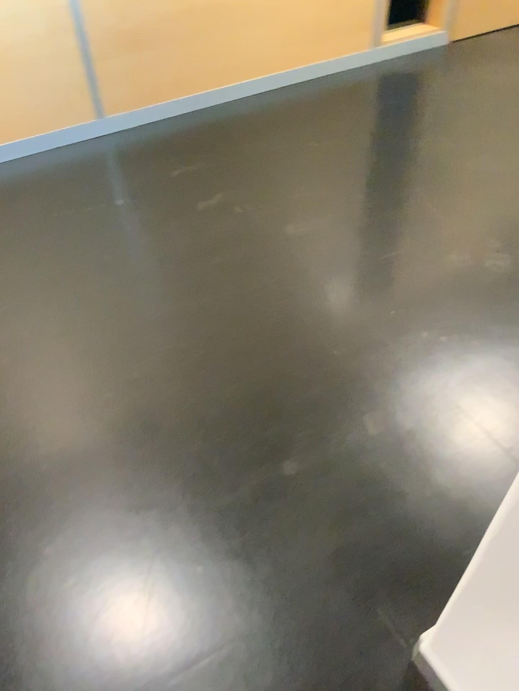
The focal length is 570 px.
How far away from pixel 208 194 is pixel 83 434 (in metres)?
1.25

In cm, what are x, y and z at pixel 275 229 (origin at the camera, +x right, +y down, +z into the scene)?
(7, -42, 222)

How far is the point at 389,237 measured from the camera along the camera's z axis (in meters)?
2.16

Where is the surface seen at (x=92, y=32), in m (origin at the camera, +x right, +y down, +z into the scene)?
(-0.73, -1.35, 2.53)

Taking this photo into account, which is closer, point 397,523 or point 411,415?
point 397,523

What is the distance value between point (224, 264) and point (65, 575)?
1164 millimetres

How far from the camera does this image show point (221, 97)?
3.01 m

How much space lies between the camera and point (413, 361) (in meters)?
1.71

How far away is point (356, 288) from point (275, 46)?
178cm

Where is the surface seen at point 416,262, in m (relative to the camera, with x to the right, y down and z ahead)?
(0.57, -0.27, 2.06)

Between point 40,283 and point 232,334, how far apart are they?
0.75 m

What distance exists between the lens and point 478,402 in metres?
1.60

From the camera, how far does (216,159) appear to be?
264 cm

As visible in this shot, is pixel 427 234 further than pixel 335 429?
Yes

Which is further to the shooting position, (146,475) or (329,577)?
(146,475)

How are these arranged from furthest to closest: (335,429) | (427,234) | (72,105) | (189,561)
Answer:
(72,105), (427,234), (335,429), (189,561)

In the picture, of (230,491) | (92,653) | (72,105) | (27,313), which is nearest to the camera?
(92,653)

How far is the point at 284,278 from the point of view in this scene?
201 centimetres

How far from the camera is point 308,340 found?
70.6 inches

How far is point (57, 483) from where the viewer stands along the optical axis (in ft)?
4.78

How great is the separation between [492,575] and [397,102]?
2.73 meters

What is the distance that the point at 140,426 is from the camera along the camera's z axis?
1577mm

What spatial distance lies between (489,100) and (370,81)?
2.15ft
